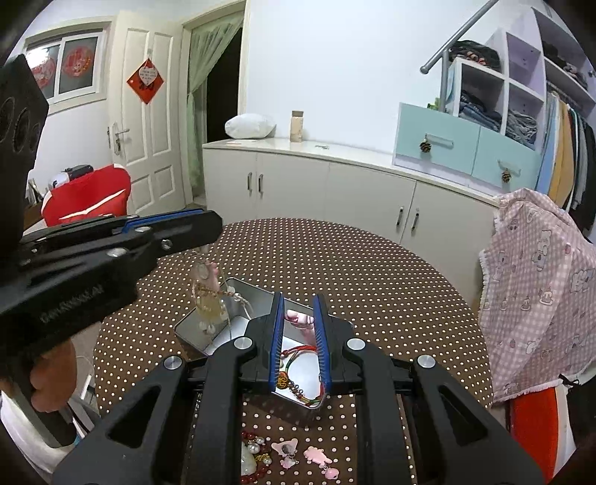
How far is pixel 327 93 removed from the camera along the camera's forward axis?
3.845 feet

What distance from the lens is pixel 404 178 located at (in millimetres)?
823

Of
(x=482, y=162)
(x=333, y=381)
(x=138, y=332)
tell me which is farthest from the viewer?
(x=482, y=162)

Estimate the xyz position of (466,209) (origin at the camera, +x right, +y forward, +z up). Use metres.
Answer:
(0.689, 0.748, 0.136)

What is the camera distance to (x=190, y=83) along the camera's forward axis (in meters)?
1.652

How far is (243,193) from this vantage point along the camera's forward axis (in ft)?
3.921

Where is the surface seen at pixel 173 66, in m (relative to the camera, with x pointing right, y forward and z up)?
(-1.120, 1.388, 1.600)

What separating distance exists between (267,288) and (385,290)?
0.179 meters

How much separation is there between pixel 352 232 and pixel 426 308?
23.2 centimetres

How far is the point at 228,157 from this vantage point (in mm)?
1129

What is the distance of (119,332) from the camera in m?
0.218

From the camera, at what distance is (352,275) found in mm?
362

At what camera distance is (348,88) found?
110.2 cm

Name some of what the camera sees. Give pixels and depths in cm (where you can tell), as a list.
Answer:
- open metal tin (257,298): 24.0 cm
- pale beaded necklace (207,298)

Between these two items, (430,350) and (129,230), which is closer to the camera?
(129,230)

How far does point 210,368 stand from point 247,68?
1.818m

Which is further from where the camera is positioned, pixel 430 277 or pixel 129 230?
pixel 430 277

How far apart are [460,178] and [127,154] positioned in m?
2.121
